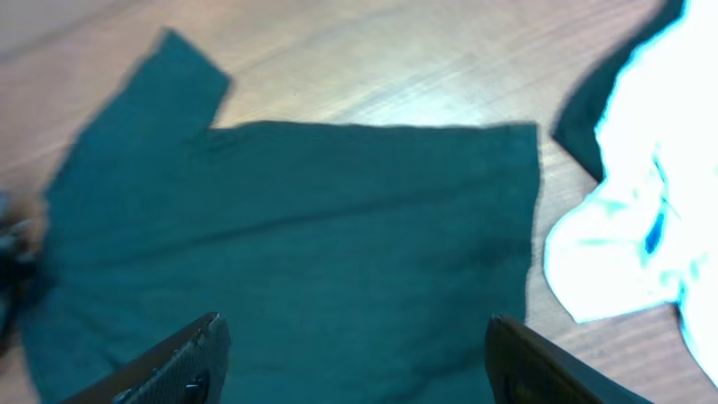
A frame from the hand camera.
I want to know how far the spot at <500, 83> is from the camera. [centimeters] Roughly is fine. Approx. 37 centimeters.
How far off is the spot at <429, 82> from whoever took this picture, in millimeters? Approx. 389 millimeters.
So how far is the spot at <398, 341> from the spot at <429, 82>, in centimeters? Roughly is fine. Approx. 27 centimeters.
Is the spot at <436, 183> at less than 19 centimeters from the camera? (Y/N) N.
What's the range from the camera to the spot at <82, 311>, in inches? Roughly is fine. Approx. 17 inches.
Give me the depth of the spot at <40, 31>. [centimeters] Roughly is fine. Approx. 49 centimeters.
